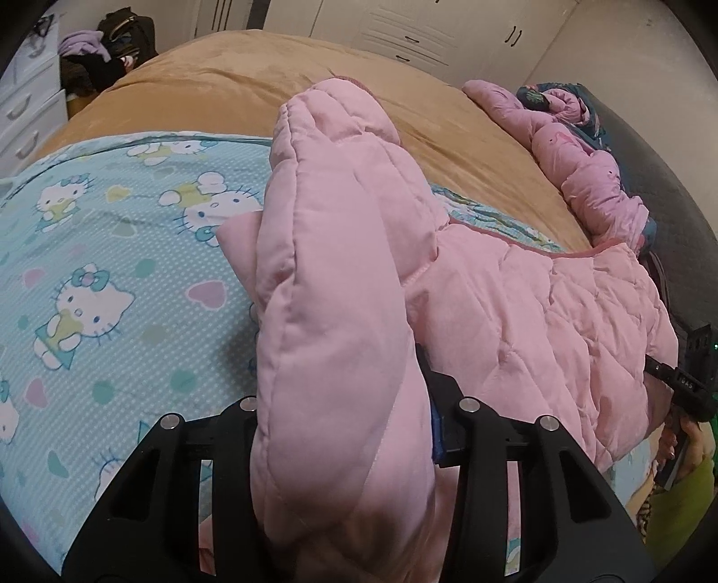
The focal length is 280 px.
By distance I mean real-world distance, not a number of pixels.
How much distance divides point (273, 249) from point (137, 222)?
256 millimetres

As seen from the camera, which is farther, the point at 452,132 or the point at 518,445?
the point at 452,132

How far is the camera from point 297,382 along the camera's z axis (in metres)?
0.066

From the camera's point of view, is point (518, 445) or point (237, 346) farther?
point (237, 346)

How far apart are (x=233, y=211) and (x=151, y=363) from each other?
0.178 meters

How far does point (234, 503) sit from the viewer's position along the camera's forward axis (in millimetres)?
41

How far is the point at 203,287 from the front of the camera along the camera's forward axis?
8.66 inches

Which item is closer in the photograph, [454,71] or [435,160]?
[435,160]

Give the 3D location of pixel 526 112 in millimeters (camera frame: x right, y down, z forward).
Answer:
(811, -838, 960)

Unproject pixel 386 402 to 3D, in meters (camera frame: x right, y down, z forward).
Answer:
(0.008, 0.032, 0.072)

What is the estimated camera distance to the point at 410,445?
0.067 meters

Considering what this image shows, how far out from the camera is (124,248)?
0.201m

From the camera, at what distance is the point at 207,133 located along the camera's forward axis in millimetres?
317

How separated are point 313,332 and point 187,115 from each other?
48.0 cm

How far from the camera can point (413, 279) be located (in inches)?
5.41

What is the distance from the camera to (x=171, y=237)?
0.229 metres

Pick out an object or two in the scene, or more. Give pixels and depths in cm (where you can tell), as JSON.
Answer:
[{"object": "tan blanket", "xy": [251, 85], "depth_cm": 45.2}, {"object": "pink quilted padded garment", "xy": [515, 305], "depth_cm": 15.3}, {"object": "light blue Hello Kitty sheet", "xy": [103, 250]}]

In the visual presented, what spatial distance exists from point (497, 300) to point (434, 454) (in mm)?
107
